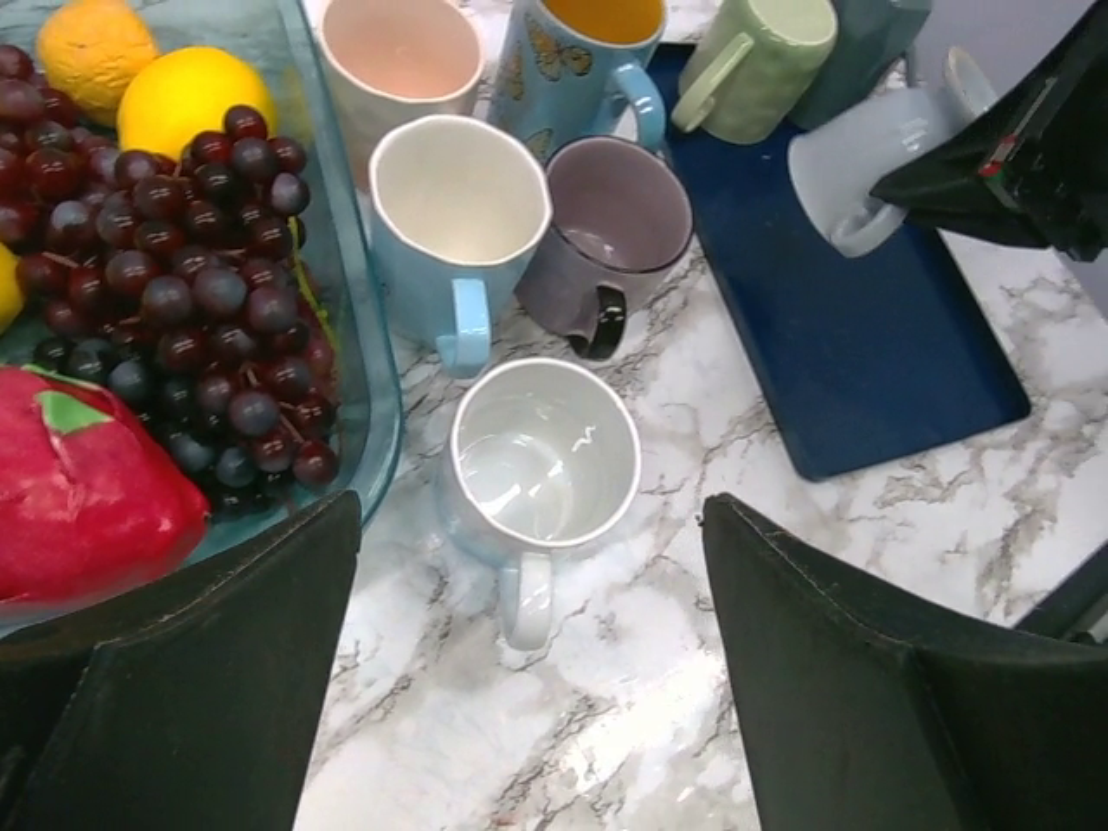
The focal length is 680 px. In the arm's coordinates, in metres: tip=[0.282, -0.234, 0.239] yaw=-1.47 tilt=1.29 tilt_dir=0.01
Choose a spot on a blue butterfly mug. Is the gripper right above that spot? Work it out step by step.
Blue butterfly mug: at (572, 73)
Where the gripper would land: (425, 627)
Error right in the picture ≈ 0.049 m
Error up in the picture ≈ 0.290 m
Picture right, in the arm's axes = (cos(yaw), sin(yaw)) = (cos(-1.47), sin(-1.47)) = (0.101, -0.995)
Picture up, in the arm's axes = (-sin(yaw), cos(yaw)) = (0.995, 0.101)
Move = error right × picture right + error up × picture up = 0.049 × (0.101, -0.995) + 0.290 × (0.995, 0.101) = (0.293, -0.019) m
New position = tip + move = (0.282, -0.234) + (0.293, -0.019) = (0.575, -0.253) m
Length of the move = √(0.293² + (-0.019)²) = 0.294 m
Lined up (within 0.02 m)? 0.294 ≥ 0.02, so no
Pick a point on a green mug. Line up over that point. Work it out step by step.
Green mug: at (764, 51)
Where the gripper would land: (425, 627)
Error right in the picture ≈ 0.191 m
Error up in the picture ≈ 0.372 m
Picture right, in the arm's axes = (cos(yaw), sin(yaw)) = (cos(-1.47), sin(-1.47)) = (0.101, -0.995)
Picture up, in the arm's axes = (-sin(yaw), cos(yaw)) = (0.995, 0.101)
Move = error right × picture right + error up × picture up = 0.191 × (0.101, -0.995) + 0.372 × (0.995, 0.101) = (0.389, -0.152) m
New position = tip + move = (0.282, -0.234) + (0.389, -0.152) = (0.671, -0.386) m
Length of the move = √(0.389² + (-0.152)²) = 0.418 m
Lined up before moving (within 0.02 m)? 0.418 ≥ 0.02, so no
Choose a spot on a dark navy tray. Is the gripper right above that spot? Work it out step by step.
Dark navy tray: at (875, 354)
Where the gripper would land: (425, 627)
Error right in the picture ≈ 0.309 m
Error up in the picture ≈ 0.199 m
Picture right, in the arm's axes = (cos(yaw), sin(yaw)) = (cos(-1.47), sin(-1.47)) = (0.101, -0.995)
Picture up, in the arm's axes = (-sin(yaw), cos(yaw)) = (0.995, 0.101)
Move = error right × picture right + error up × picture up = 0.309 × (0.101, -0.995) + 0.199 × (0.995, 0.101) = (0.229, -0.287) m
New position = tip + move = (0.282, -0.234) + (0.229, -0.287) = (0.511, -0.521) m
Length of the move = √(0.229² + (-0.287)²) = 0.367 m
Lined up (within 0.02 m)? 0.367 ≥ 0.02, so no
